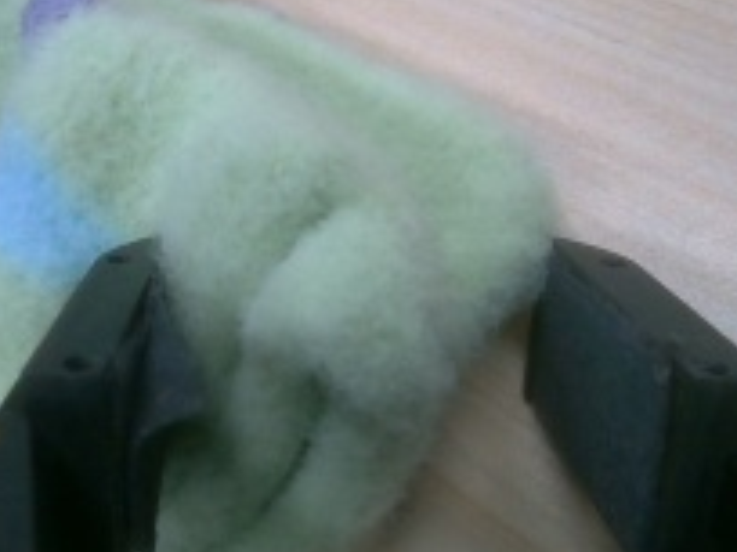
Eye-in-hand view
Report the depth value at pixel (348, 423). roughly 0.085 m
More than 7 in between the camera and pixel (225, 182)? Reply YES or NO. NO
